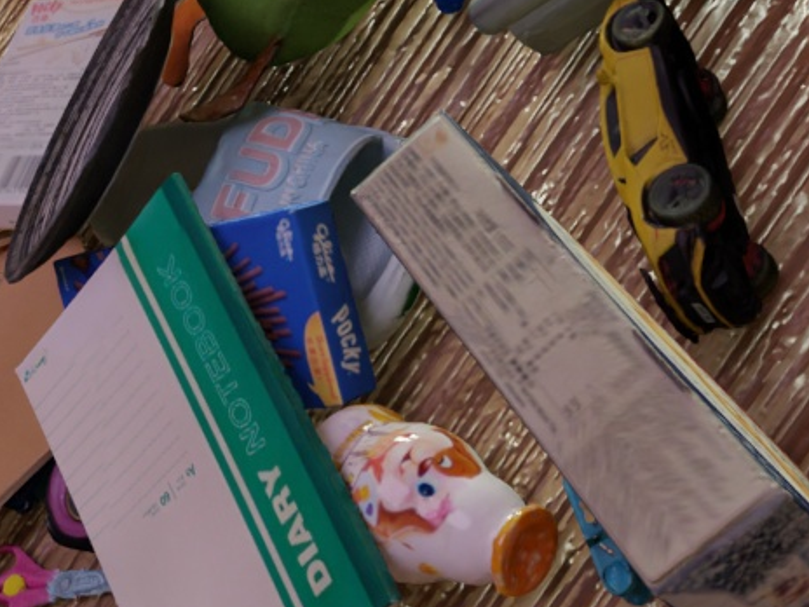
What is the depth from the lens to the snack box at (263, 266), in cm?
71.1
